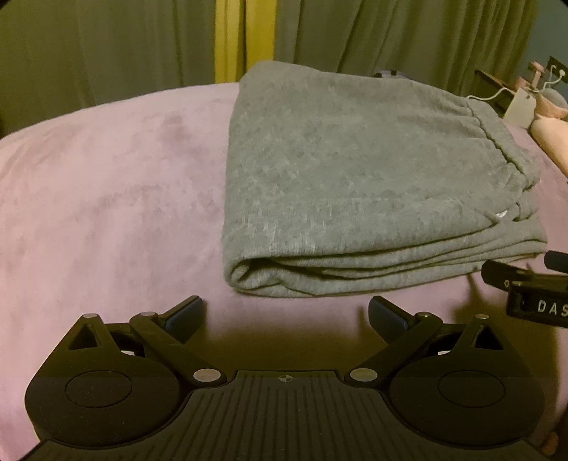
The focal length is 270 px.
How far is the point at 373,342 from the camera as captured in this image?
0.142 metres

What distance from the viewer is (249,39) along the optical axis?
2.550ft

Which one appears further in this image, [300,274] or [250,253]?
[300,274]

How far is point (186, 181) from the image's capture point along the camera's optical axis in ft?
0.685

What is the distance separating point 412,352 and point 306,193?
0.326 ft

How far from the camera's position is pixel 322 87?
0.705 feet

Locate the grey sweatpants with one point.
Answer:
(355,184)

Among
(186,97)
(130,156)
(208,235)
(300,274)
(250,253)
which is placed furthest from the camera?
(186,97)

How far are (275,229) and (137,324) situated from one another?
0.077m

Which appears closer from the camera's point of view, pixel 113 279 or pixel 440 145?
pixel 113 279

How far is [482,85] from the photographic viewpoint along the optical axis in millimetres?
893

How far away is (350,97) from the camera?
21.5cm

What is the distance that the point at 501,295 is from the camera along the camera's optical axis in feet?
0.528

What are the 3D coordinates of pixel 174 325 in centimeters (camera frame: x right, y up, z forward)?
(-4.6, -3.9, 10.0)

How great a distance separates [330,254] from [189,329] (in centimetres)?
8.0

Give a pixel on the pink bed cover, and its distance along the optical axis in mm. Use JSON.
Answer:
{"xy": [107, 199], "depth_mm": 193}

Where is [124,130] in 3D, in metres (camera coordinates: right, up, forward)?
(-0.191, 0.122, 0.258)

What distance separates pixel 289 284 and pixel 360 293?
4.7 centimetres

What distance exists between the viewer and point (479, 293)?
0.532ft
